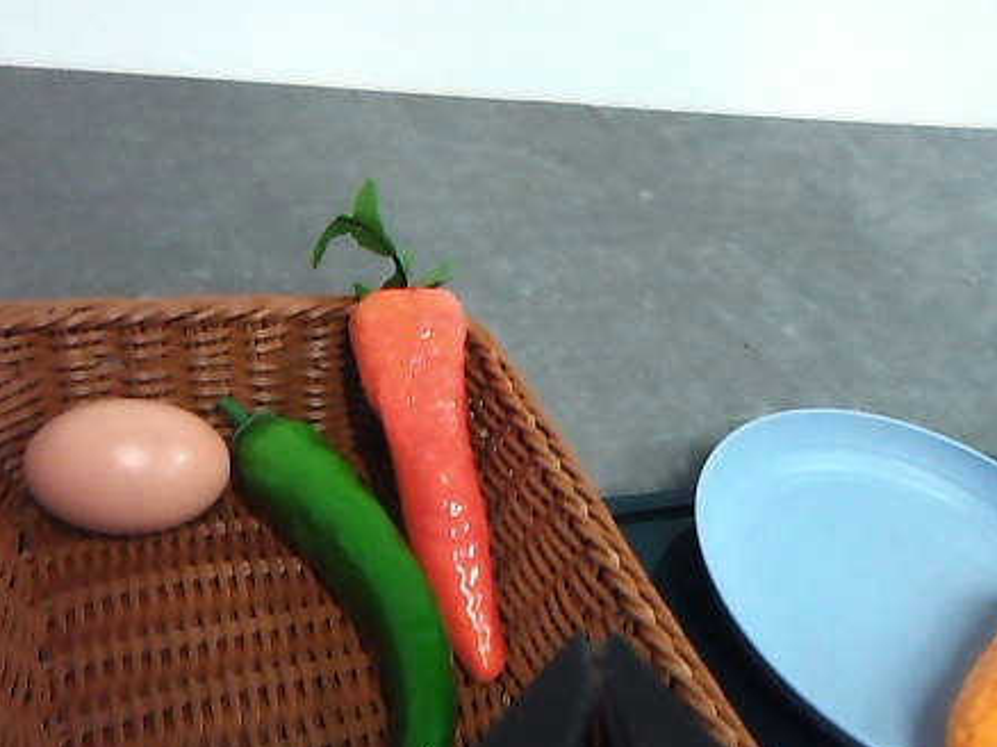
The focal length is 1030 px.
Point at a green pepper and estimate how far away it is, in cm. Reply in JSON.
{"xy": [299, 483], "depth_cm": 34.1}
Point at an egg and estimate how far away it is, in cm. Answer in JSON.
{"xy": [112, 465], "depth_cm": 31.9}
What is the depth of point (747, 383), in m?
0.547
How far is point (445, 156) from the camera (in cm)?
65.4
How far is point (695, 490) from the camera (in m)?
0.455
